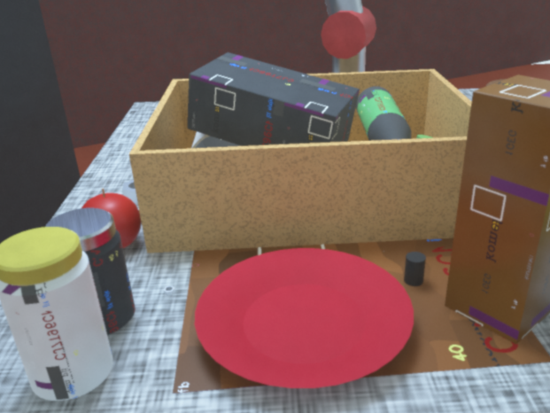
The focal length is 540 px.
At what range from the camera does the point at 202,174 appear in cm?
56.8

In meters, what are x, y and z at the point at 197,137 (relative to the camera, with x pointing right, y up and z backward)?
(-0.095, 0.085, -0.670)

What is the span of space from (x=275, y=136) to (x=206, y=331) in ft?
0.79

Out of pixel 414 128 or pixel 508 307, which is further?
pixel 414 128

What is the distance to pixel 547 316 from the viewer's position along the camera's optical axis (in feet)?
1.58

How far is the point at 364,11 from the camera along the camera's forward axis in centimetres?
86.3

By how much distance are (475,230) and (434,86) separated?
0.41 metres

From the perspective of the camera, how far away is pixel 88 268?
1.321ft

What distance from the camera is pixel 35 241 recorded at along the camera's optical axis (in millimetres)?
395

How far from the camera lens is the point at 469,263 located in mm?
463

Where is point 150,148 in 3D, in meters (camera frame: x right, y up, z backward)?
(-0.141, 0.066, -0.614)

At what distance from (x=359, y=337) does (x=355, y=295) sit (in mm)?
57

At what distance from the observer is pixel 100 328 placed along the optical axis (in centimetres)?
42.3

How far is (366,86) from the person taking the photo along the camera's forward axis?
2.698 ft

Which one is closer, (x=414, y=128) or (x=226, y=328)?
(x=226, y=328)

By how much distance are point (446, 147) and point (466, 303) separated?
0.555 feet
